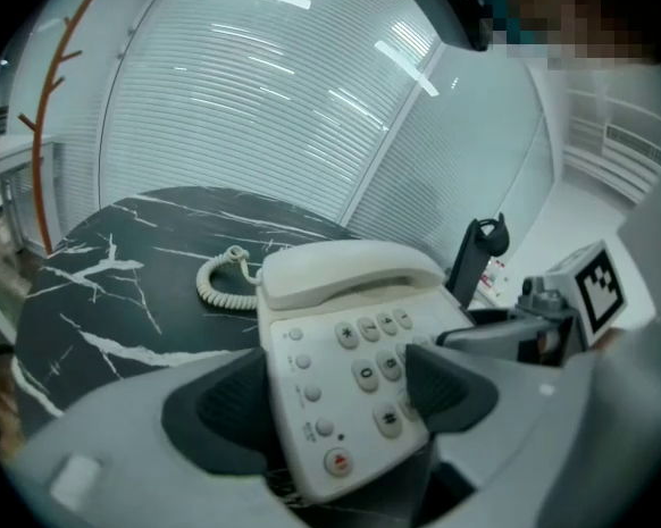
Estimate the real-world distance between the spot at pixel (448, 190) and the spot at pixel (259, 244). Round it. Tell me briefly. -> It's about 113 centimetres.
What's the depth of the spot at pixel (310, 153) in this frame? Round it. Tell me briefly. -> It's 62 centimetres away.
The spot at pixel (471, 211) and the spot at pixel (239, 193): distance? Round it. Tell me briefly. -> That's roughly 151 centimetres.
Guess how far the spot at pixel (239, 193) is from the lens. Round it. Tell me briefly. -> Estimated at 52 centimetres.
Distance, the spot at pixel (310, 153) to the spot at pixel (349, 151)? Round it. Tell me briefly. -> That's roughly 16 centimetres.
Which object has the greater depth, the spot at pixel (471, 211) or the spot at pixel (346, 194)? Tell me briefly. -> The spot at pixel (471, 211) is the more distant one.
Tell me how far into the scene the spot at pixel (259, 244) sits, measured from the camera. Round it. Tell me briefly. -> 33 centimetres, roughly.
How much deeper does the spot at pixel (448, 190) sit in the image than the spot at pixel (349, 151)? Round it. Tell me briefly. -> 26 centimetres behind.
